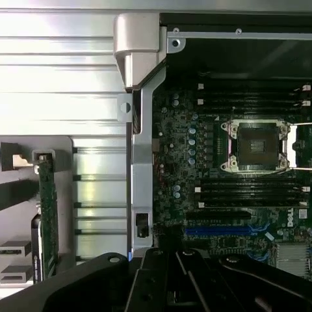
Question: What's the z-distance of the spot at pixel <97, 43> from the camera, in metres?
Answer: 0.365

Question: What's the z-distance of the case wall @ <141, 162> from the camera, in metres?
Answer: 0.203

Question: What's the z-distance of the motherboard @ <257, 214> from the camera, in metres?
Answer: 0.358

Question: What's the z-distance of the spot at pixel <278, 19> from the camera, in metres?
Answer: 0.204

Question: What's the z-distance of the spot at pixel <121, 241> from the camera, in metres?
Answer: 0.373

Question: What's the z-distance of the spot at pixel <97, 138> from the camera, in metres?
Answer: 0.369

